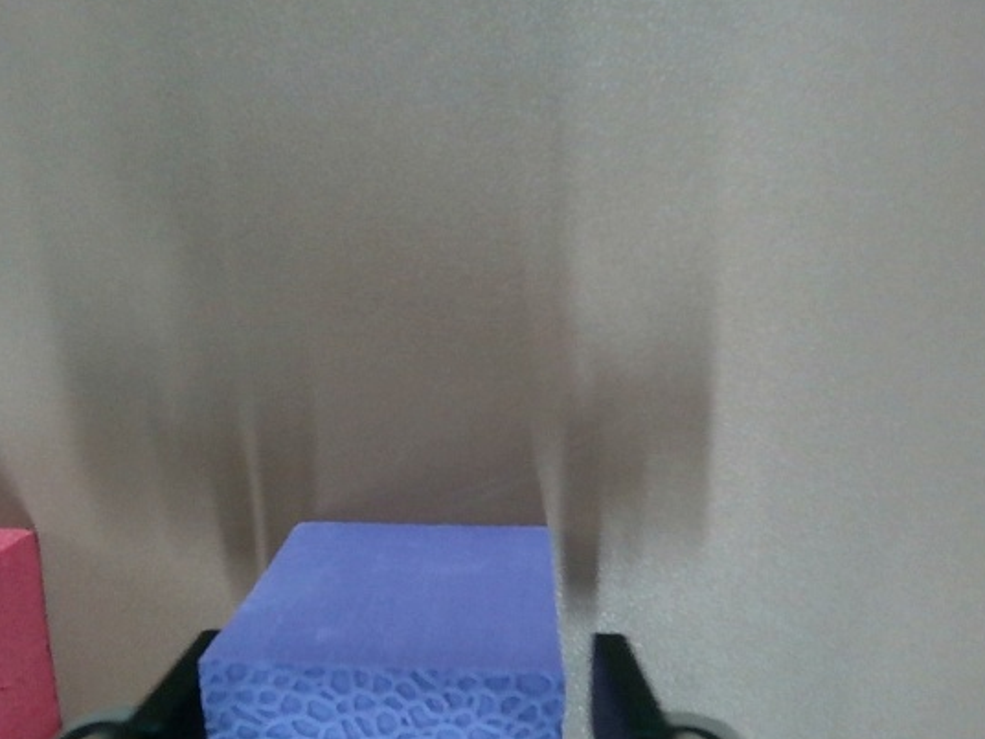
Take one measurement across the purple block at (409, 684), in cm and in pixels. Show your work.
Physical span ≈ 5.9 cm
Endpoints: (201, 684), (563, 684)
Span in pixels = 563 − 201 = 362 px
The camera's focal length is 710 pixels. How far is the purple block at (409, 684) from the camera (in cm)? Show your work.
Distance from the camera = focal length × physical span ÷ span in pixels = 710 × 5.9 ÷ 362 = 11.6 cm
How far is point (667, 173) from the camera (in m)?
0.147
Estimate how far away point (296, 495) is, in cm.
17.0
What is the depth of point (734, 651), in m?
0.169
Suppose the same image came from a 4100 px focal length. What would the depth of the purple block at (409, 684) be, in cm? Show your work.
Distance from the camera = focal length × physical span ÷ span in pixels = 4100 × 5.9 ÷ 362 = 66.8 cm
